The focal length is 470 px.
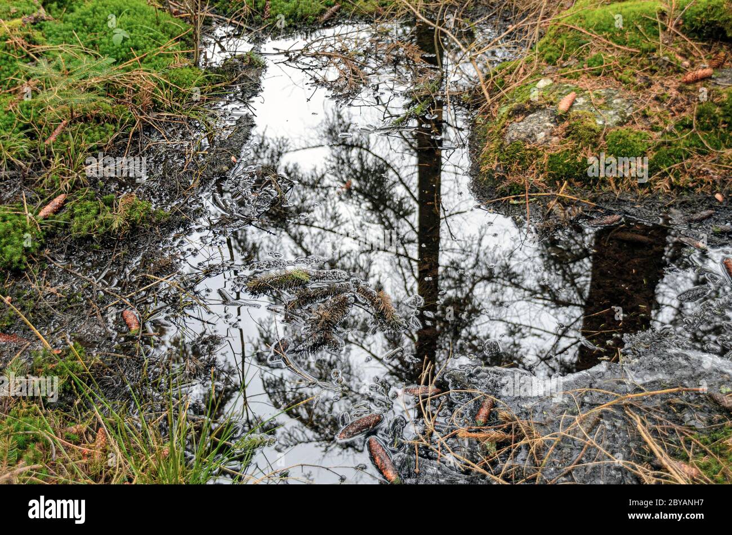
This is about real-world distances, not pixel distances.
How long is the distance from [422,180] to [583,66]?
183cm

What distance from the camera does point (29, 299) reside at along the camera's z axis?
319 cm

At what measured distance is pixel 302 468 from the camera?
7.83ft

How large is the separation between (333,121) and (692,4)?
10.7ft

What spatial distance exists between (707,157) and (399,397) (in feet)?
10.1

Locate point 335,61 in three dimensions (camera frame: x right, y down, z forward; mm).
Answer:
(-358, -2401, 5426)

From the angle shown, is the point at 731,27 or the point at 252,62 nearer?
the point at 731,27

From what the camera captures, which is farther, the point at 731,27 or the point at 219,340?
the point at 731,27

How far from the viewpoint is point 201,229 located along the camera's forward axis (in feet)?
12.2

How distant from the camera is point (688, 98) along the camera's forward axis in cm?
376

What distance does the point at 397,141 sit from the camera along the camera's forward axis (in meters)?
4.51

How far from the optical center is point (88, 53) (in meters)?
4.55

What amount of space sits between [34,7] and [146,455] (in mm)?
4988

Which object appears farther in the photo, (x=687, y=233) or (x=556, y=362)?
(x=687, y=233)

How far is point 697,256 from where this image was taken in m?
3.27

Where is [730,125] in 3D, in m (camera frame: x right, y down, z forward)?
(2.81, -1.10, 3.60)

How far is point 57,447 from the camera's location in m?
2.43

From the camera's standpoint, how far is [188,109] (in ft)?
15.2

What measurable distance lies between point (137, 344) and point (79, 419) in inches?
21.4

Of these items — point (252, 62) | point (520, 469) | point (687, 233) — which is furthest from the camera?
point (252, 62)

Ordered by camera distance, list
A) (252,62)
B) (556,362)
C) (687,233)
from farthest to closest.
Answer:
1. (252,62)
2. (687,233)
3. (556,362)
